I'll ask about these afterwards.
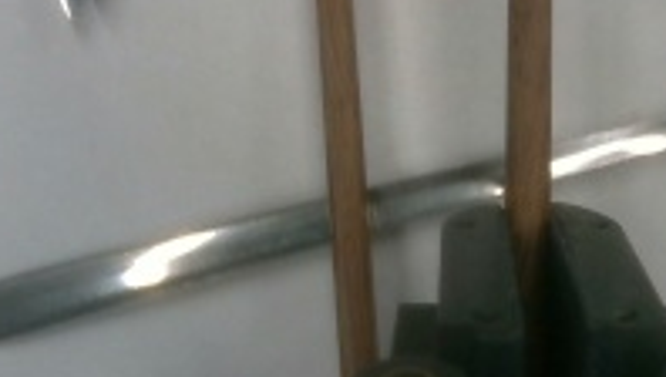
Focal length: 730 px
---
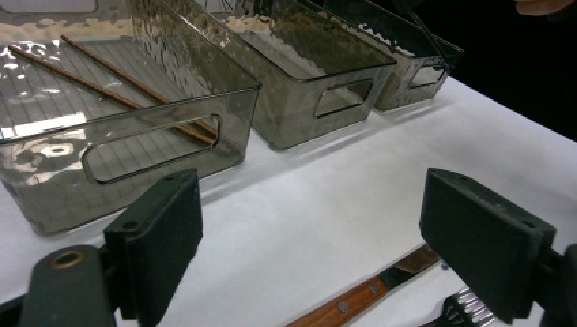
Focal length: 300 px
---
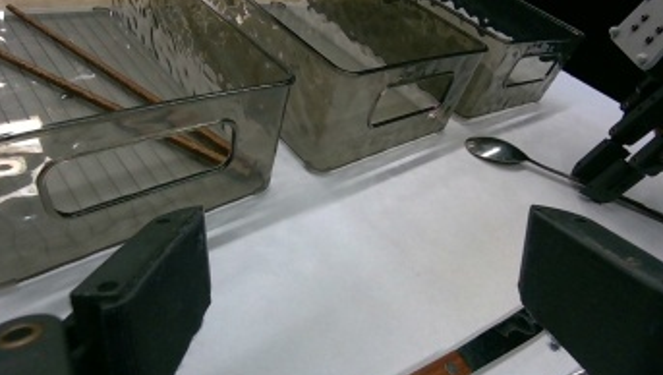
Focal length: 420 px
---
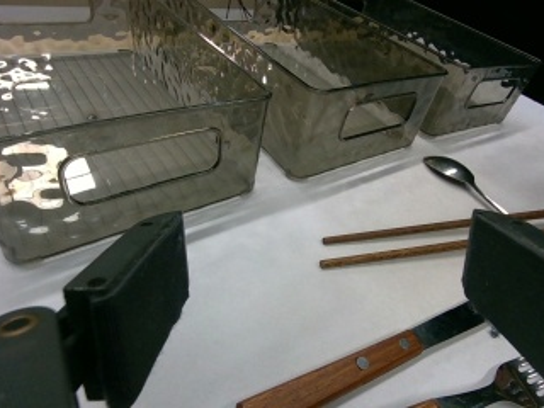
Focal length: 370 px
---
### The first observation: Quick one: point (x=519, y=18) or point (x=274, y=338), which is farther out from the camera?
point (x=274, y=338)

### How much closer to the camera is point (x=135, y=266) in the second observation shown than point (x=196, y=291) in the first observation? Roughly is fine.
7 centimeters

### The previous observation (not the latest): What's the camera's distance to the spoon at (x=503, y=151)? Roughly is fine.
35 centimeters

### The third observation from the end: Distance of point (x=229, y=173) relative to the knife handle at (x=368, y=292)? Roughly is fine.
14 centimeters

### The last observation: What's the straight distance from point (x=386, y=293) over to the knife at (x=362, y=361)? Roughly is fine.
5 centimeters

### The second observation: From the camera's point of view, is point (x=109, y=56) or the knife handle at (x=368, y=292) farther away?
point (x=109, y=56)

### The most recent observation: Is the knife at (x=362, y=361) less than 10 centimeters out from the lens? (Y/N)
N

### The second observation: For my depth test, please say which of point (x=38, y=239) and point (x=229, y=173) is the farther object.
point (x=229, y=173)

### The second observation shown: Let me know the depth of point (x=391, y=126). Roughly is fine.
37 centimeters

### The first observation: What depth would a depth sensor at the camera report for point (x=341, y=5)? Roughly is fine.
13 centimeters

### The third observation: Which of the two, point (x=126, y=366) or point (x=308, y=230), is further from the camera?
point (x=308, y=230)

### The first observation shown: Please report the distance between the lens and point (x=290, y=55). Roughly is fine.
13 centimeters

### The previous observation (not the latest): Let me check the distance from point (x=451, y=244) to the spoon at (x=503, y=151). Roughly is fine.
13 centimeters

